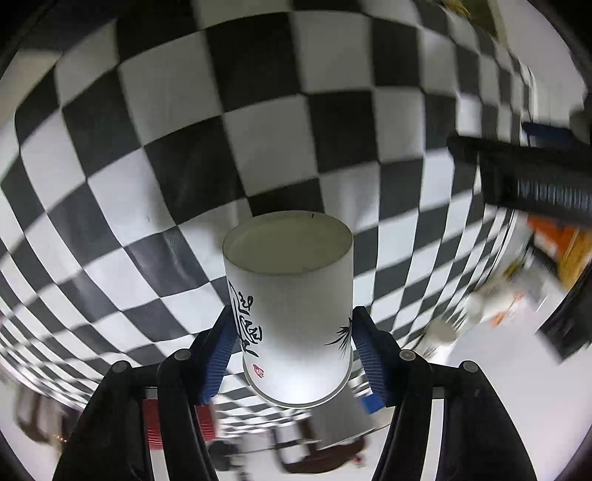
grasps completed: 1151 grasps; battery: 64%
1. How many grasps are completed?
1151 grasps have been completed.
2. What distance separates the checkered cloth located at (155,122) from the camera?
~8.9 cm
3. What is the depth value of the white paper cup located at (292,307)?
~8.6 cm
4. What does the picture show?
A gripper with dark fingers holds a white cup with black leaf-like markings over a black and white checkered surface, with a blurry, cluttered background.
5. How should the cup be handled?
Hold it gently by its sides and keep it upright.
